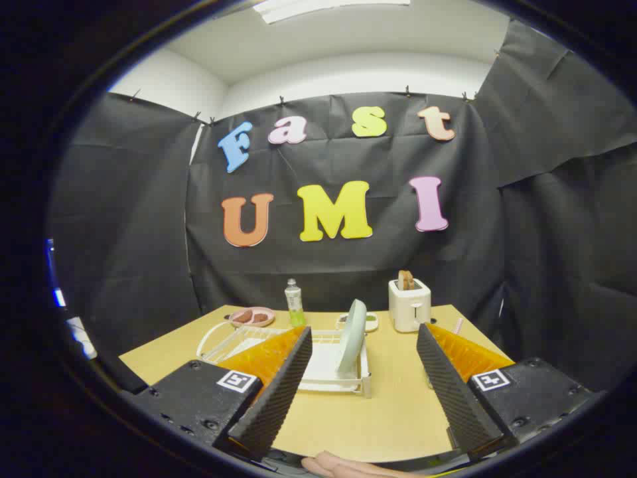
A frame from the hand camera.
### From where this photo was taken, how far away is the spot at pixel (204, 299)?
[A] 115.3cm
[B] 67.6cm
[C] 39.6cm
A

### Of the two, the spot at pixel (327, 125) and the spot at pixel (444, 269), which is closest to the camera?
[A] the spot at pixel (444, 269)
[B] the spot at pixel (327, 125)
A

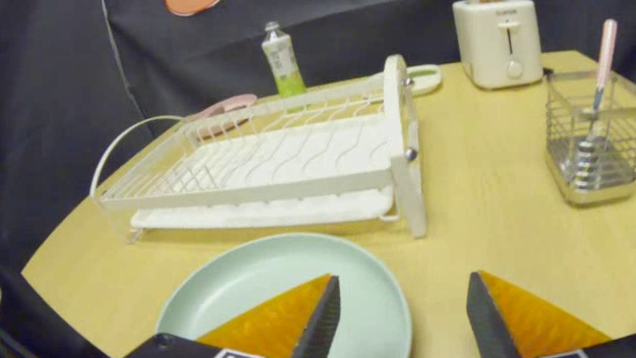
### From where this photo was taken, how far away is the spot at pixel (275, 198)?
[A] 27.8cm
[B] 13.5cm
A

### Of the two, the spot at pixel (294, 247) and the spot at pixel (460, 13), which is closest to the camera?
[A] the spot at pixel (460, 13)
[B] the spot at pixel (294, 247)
B

